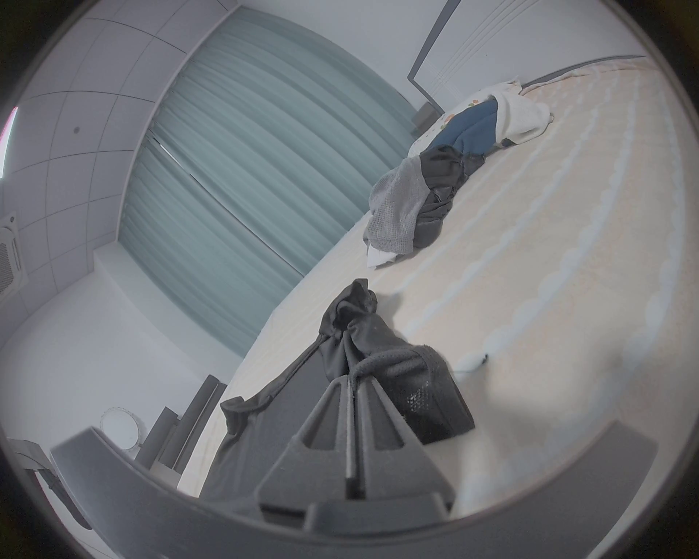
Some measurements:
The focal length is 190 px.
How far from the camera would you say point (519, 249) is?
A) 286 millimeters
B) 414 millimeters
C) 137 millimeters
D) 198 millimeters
C
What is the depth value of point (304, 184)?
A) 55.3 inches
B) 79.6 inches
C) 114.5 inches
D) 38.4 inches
A
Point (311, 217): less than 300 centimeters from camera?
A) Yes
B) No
A
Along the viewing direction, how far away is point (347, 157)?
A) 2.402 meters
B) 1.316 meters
B
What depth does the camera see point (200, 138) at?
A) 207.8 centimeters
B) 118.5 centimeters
B
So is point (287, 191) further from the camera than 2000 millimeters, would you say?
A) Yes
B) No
B
